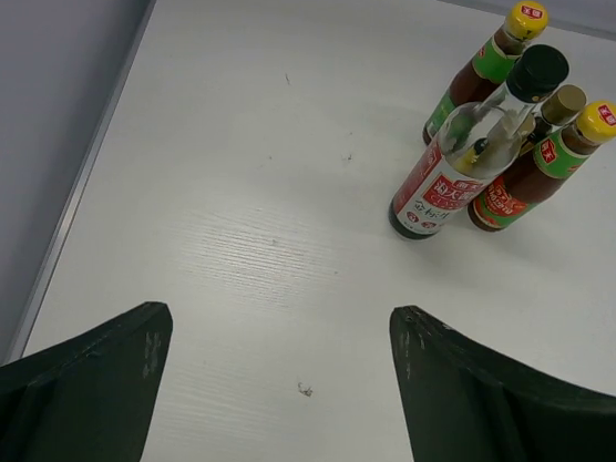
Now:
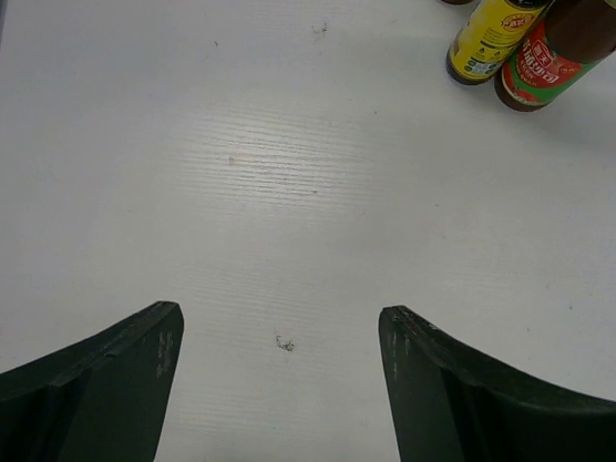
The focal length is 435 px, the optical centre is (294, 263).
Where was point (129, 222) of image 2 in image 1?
[188, 281]
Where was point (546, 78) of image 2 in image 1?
[504, 210]
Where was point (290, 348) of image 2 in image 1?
[309, 394]
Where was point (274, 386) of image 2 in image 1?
[294, 425]
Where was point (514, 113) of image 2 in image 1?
[481, 232]
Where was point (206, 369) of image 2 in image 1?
[239, 406]
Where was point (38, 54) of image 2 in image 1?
[133, 149]
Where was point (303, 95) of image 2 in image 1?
[331, 202]
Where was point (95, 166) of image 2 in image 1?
[167, 236]
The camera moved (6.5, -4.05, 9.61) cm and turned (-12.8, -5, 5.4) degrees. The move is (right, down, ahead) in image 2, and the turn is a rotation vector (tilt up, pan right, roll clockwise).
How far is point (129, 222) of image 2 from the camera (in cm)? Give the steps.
Same point in image 1: (188, 281)
Lens distortion: small
Corrected for the turn = (188, 281) rotated by (12.8, 5, -5.4) degrees = (224, 192)
Parallax in x = 224 - 129 = 95 px
Pixels from centre = 224 - 294 = -70 px
Depth = (focal length * move right - pixels from centre * move ahead) / parallax = (435 * 6.5 - (-70) * 9.61) / 95 = (2827.5 - (-672.7)) / 95 = 3500.2 / 95 = 36.8 cm
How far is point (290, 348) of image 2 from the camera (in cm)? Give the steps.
Same point in image 1: (309, 394)
Lens distortion: small
Corrected for the turn = (309, 394) rotated by (12.8, 5, -5.4) degrees = (353, 290)
Parallax in x = 353 - 290 = 63 px
Pixels from centre = 353 - 294 = 59 px
Depth = (focal length * move right - pixels from centre * move ahead) / parallax = (435 * 6.5 - 59 * 9.61) / 63 = (2827.5 - 566.99) / 63 = 2260.51 / 63 = 35.9 cm
